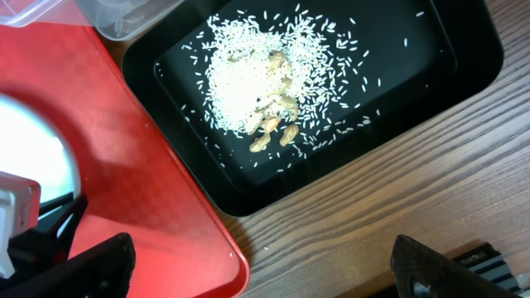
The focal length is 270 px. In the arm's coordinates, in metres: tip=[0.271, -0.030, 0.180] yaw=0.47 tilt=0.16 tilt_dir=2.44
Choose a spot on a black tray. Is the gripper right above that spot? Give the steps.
Black tray: at (433, 73)
Where the gripper would land: (274, 131)
Offset right in the image ≈ 0.146 m
Offset up in the image ≈ 0.058 m
Image right, in the arm's axes = (cos(yaw), sin(yaw)) = (cos(0.47), sin(0.47)) = (0.892, 0.453)
Image up, in the arm's axes = (-sin(yaw), cos(yaw)) = (-0.453, 0.892)
Move = offset right × image right + offset up × image up = 0.146 × (0.892, 0.453) + 0.058 × (-0.453, 0.892) = (0.104, 0.118) m
Goal = tip + move = (0.271, -0.030) + (0.104, 0.118) = (0.375, 0.088) m
Length of the move = √(0.104² + 0.118²) = 0.157 m
Lined up (within 0.02 m)? 0.157 ≥ 0.02, so no
